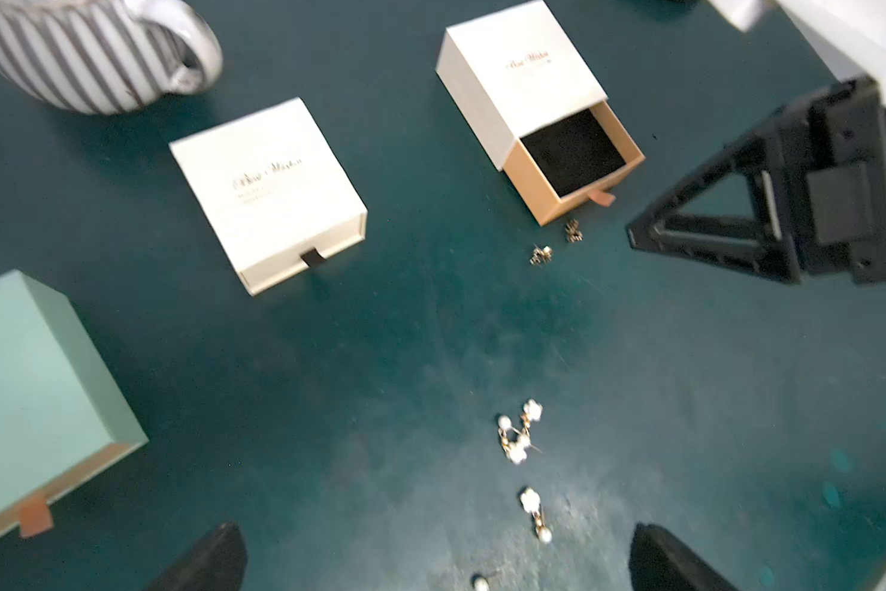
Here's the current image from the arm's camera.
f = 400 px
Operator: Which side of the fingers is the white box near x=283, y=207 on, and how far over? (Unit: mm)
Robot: left by 85 mm
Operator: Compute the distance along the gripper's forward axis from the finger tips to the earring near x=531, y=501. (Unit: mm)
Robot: approx. 111 mm
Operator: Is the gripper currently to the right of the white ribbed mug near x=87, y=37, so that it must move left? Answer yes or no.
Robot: yes
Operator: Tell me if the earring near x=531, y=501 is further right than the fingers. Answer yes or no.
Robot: yes
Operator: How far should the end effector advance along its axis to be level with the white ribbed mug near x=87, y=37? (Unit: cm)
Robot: approx. 16.7 cm
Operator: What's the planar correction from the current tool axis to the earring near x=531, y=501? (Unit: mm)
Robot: right by 54 mm, down by 113 mm
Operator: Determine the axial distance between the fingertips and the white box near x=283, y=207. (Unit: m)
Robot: approx. 0.158 m
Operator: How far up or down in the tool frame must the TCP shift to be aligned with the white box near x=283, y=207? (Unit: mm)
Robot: up by 43 mm
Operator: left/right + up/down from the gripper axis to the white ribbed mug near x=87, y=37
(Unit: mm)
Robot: left by 169 mm, up by 116 mm
